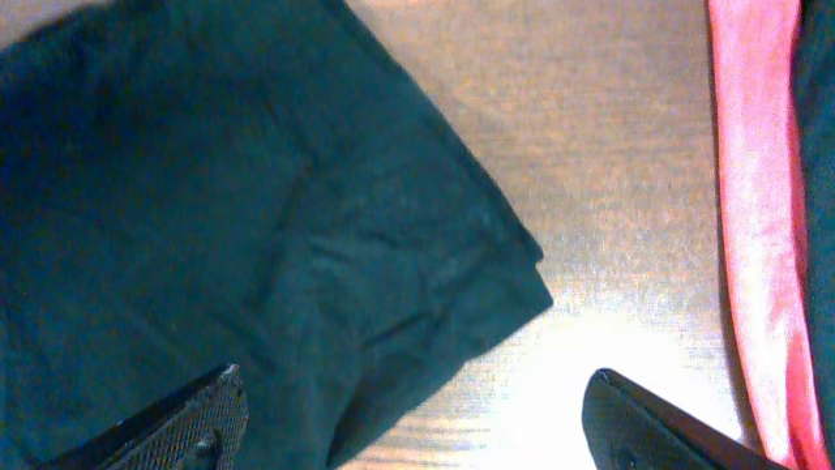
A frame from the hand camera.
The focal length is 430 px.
Which side edge of the image, left or right, would the red garment at (x=754, y=24) reach if pushed sideways along the longest route out? -> left
Hit the red garment at (x=754, y=24) sideways toward the farthest side edge of the frame. Which way is that, left or right? -> left
